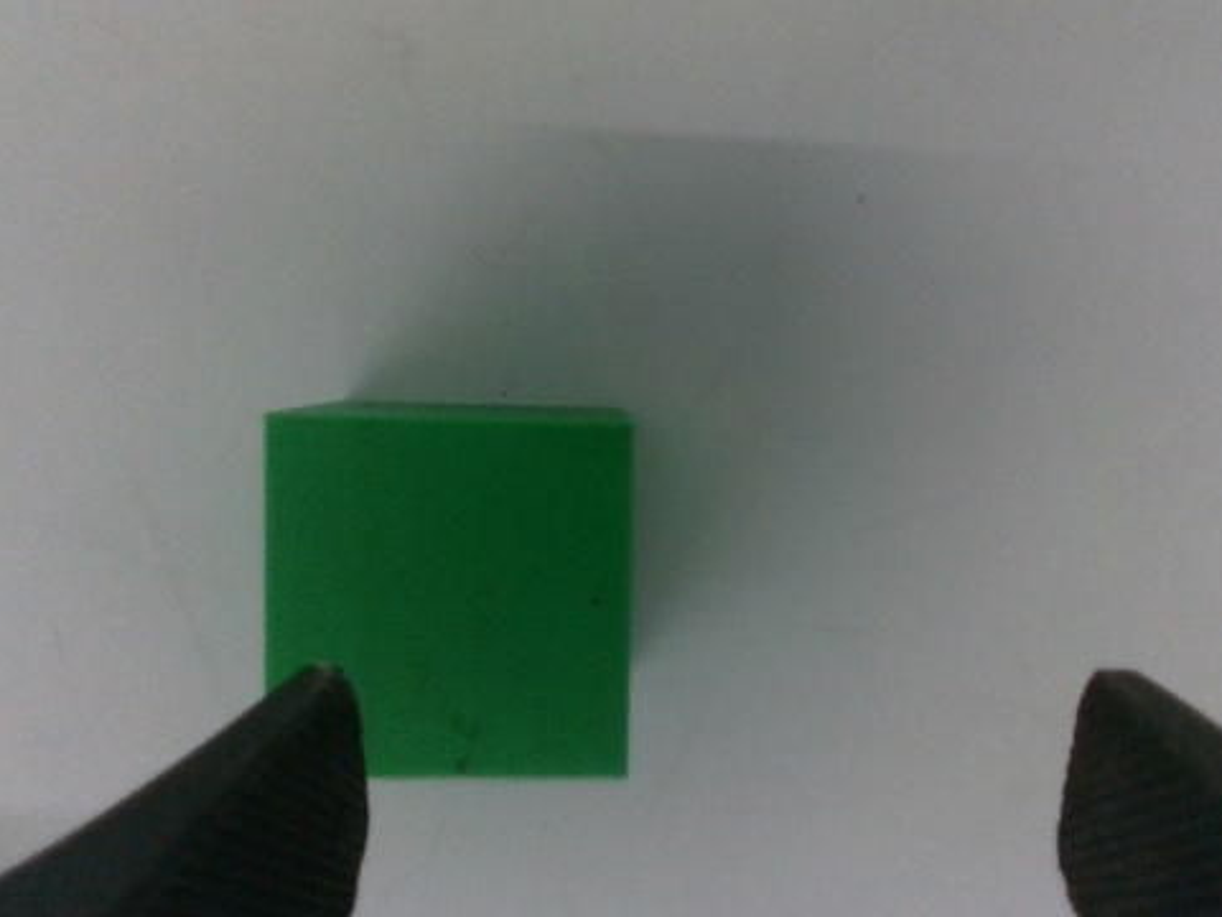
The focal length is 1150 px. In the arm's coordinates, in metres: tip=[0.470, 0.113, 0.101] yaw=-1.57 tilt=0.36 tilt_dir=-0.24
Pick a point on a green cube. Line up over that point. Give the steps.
Green cube: at (449, 508)
Going straight down, the gripper lands at: (637, 641)
Error right in the picture ≈ -0.029 m
Error up in the picture ≈ 0.026 m
Picture right, in the arm's axes = (cos(yaw), sin(yaw)) = (cos(-1.57), sin(-1.57)) = (0.001, -1.000)
Picture up, in the arm's axes = (-sin(yaw), cos(yaw)) = (1.000, 0.001)
Move = error right · picture right + error up · picture up = -0.029 · (0.001, -1.000) + 0.026 · (1.000, 0.001) = (0.026, 0.029) m
New position = tip + move = (0.470, 0.113) + (0.026, 0.029) = (0.496, 0.142) m
Distance to move = √(0.026² + 0.029²) = 0.039 m
Lined up before moving (within 0.02 m)? 0.039 ≥ 0.02, so no
